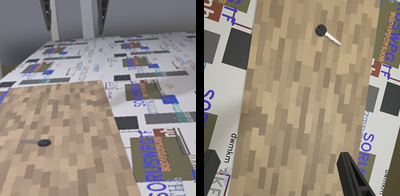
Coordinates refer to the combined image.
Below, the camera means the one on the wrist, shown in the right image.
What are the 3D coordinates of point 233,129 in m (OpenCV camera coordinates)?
(-0.114, 0.053, 0.241)

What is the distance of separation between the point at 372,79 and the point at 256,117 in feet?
0.753

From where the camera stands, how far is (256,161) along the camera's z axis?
24.4cm

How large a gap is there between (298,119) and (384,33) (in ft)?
0.778

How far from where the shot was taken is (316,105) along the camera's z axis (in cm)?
27.6

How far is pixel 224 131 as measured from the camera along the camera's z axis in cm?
23.8

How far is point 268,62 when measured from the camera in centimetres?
26.0

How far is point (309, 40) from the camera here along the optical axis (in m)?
0.280

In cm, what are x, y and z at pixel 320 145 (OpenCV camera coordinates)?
(3.3, 8.6, 27.3)

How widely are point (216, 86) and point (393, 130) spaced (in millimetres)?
340

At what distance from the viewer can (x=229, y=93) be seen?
24.4 centimetres

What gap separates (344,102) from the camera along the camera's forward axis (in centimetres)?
29.0

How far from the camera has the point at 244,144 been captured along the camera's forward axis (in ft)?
0.791
